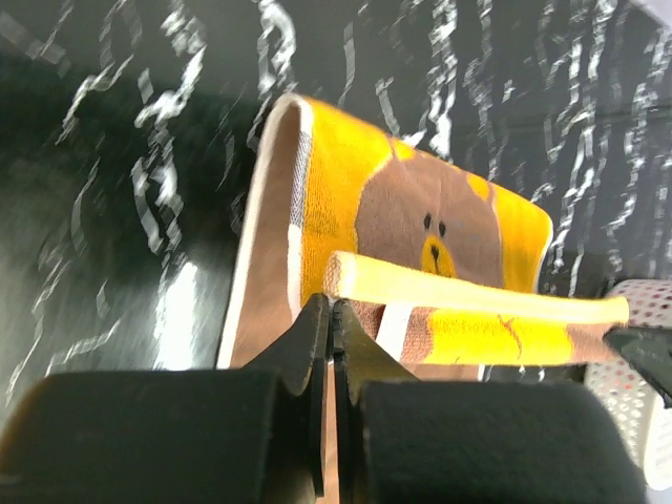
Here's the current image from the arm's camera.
[request] What's the difference between how far point (490, 274) is and how far point (296, 67) is from the camera?
[reply] about 0.065 meters
[request] What's the difference between how far point (614, 244) is and how far point (268, 250) is from the camera?
[reply] about 0.240 meters
[request] What's the difference between how far point (497, 51) is and how far point (119, 37) is from the camera?
[reply] about 0.135 meters
[request] Give me the depth of point (195, 204).
[reply] about 0.219 meters
[request] What's the length of the vector from point (119, 37) to point (497, 51)?
[reply] about 0.272 meters
